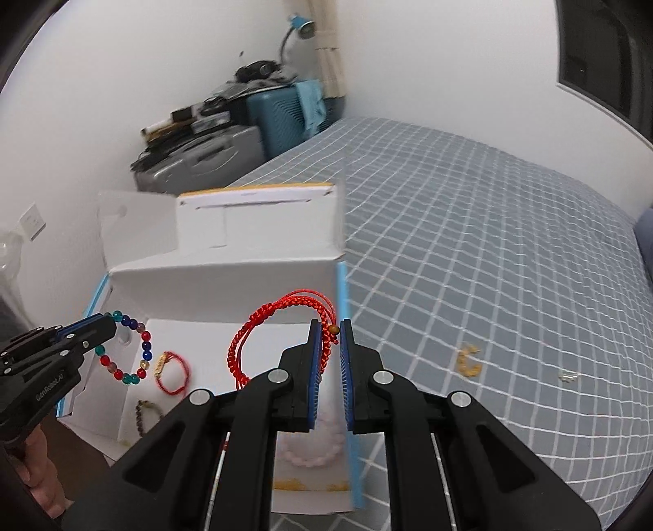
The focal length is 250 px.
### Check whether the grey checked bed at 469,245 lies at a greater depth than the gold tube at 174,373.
Yep.

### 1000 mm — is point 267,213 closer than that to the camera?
Yep.

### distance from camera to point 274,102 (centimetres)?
It's roughly 76.1 cm from the lens.

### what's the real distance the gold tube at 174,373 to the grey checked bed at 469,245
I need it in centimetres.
Straight line: 57.0 cm.

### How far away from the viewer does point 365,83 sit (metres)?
Close to 0.933 m.

